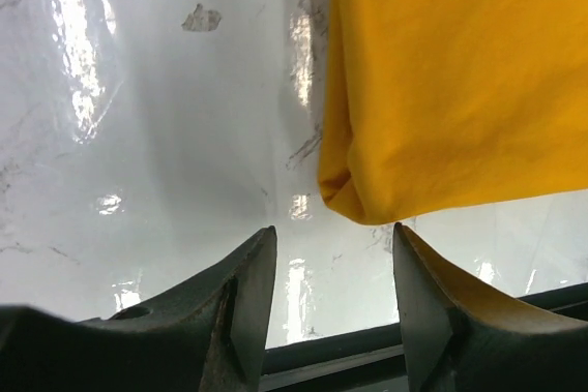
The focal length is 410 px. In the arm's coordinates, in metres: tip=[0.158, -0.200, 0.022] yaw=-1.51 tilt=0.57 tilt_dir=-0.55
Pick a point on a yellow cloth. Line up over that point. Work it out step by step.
Yellow cloth: at (495, 68)
Going straight down, the gripper lands at: (318, 217)
Offset right in the image ≈ 0.063 m
Offset up in the image ≈ 0.056 m
Image right, in the arm's axes = (cos(yaw), sin(yaw)) = (cos(-1.51), sin(-1.51)) = (0.061, -0.998)
Image up, in the arm's axes = (-sin(yaw), cos(yaw)) = (0.998, 0.061)
Move = offset right × image right + offset up × image up = 0.063 × (0.061, -0.998) + 0.056 × (0.998, 0.061) = (0.060, -0.059) m
Target = tip + move = (0.158, -0.200) + (0.060, -0.059) = (0.218, -0.259) m
Distance to move = √(0.060² + (-0.059)²) = 0.084 m
Lined up to begin with (within 0.02 m)? 0.084 ≥ 0.02, so no
